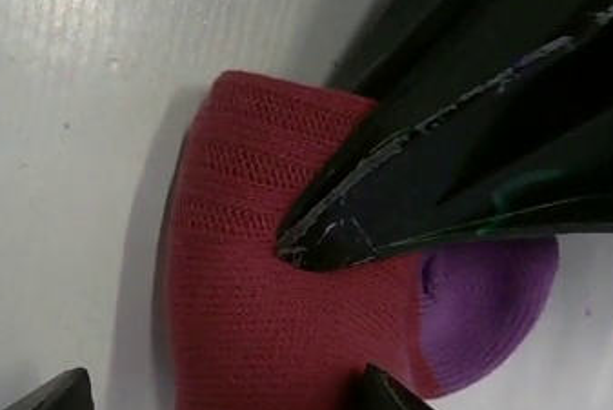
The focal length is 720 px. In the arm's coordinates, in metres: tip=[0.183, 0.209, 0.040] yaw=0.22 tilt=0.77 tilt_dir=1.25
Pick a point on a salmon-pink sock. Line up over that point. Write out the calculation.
Salmon-pink sock: pixel (275, 338)
Spot straight below the gripper: (200, 369)
Offset right in the picture ~ 0.016 m
Offset up in the picture ~ 0.007 m
Picture right, in the arm's axes = (cos(yaw), sin(yaw)) = (cos(0.22), sin(0.22)) = (0.976, 0.218)
Picture up, in the arm's axes = (-sin(yaw), cos(yaw)) = (-0.218, 0.976)
Move = offset right * picture right + offset up * picture up = 0.016 * (0.976, 0.218) + 0.007 * (-0.218, 0.976) = (0.014, 0.010) m
Goal = tip + move = (0.183, 0.209) + (0.014, 0.010) = (0.197, 0.219) m
Distance to move = sqrt(0.014**2 + 0.010**2) = 0.017 m
Lined up to begin with (within 0.02 m)? 0.017 < 0.02, so yes
